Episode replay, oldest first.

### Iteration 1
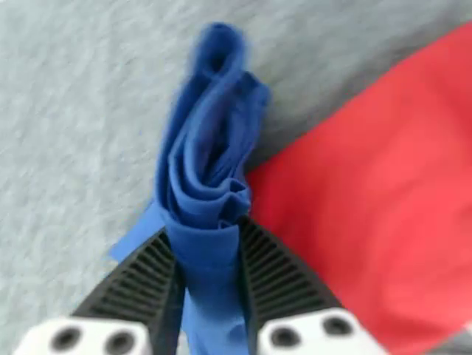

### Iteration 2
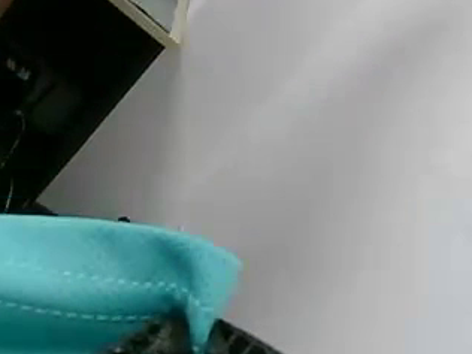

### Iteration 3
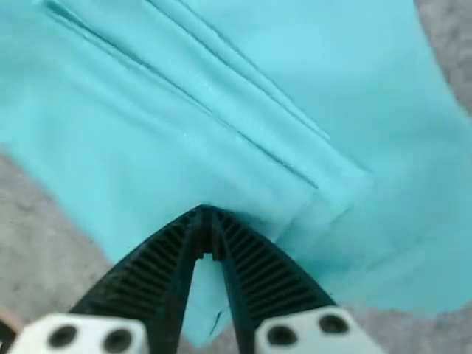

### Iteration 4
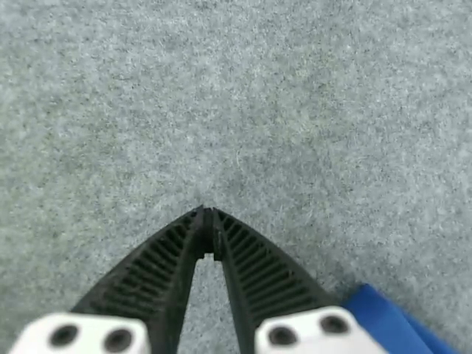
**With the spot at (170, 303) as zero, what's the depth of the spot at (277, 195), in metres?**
~0.095 m.

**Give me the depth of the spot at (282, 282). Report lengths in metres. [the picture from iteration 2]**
~0.984 m.

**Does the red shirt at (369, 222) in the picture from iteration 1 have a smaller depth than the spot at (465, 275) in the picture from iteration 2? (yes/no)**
Yes.

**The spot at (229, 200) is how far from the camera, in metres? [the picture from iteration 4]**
~0.179 m.

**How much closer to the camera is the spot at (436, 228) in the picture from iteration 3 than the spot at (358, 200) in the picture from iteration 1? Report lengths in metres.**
0.050 m.

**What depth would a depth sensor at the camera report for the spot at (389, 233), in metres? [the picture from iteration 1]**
~0.175 m.

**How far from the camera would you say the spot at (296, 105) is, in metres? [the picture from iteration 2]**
~1.158 m.

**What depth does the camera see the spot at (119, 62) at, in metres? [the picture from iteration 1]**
~0.262 m.

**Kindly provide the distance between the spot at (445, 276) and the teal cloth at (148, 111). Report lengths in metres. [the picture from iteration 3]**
~0.140 m.

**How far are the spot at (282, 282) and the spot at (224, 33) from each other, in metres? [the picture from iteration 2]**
~0.593 m.

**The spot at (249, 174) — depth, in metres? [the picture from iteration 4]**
~0.182 m.

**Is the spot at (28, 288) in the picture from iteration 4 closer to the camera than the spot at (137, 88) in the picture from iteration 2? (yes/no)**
Yes.

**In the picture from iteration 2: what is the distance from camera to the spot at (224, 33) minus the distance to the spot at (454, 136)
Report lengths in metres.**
~0.536 m.

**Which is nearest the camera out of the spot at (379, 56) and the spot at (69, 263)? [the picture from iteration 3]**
The spot at (379, 56).

